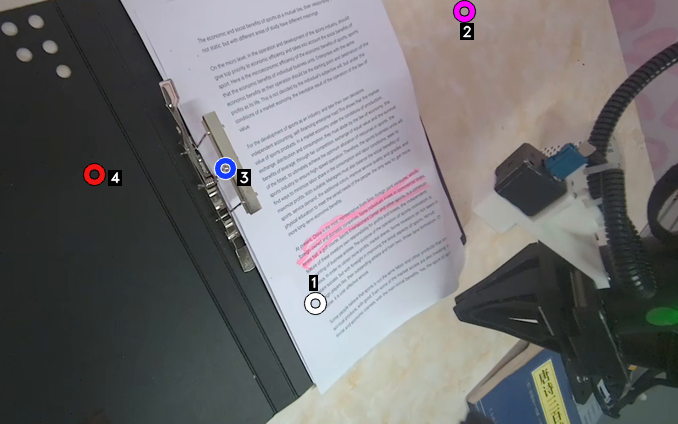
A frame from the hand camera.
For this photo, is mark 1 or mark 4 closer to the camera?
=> Mark 4
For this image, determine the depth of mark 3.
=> 0.238 meters
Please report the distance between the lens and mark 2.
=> 0.417 meters
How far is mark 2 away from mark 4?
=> 0.400 meters
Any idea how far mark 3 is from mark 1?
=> 0.124 meters
